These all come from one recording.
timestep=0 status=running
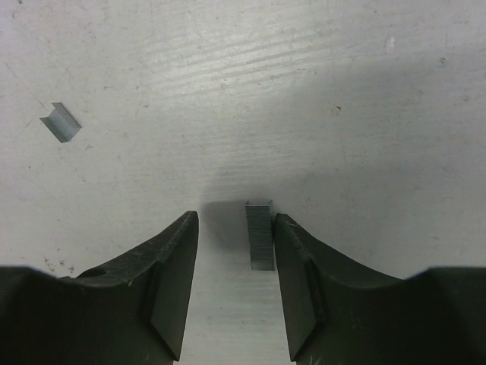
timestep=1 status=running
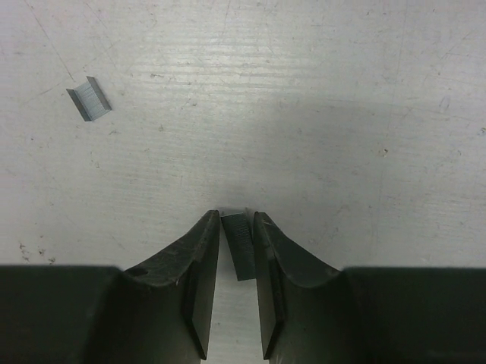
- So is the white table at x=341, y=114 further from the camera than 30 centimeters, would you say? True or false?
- false
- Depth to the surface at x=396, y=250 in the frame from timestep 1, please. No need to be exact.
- About 15 centimeters from the camera.
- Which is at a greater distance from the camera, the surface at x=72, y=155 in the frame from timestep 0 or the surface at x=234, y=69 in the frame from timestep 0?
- The surface at x=72, y=155 in the frame from timestep 0 is more distant.
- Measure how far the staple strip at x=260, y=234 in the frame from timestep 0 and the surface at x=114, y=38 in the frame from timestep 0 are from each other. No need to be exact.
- Roughly 12 centimeters.
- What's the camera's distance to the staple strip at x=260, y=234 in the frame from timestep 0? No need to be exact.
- Roughly 15 centimeters from the viewpoint.
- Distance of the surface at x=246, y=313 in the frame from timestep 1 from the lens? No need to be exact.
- 16 centimeters or so.
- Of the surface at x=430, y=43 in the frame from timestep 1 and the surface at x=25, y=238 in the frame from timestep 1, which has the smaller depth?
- That would be the surface at x=430, y=43 in the frame from timestep 1.
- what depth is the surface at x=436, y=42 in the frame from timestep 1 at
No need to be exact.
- Its depth is about 13 centimeters.
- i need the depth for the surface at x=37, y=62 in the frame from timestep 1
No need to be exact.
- It's roughly 14 centimeters from the lens.
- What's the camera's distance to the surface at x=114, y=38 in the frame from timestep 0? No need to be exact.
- 14 centimeters.
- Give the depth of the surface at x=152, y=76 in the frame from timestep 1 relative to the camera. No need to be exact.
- Depth: 14 centimeters.
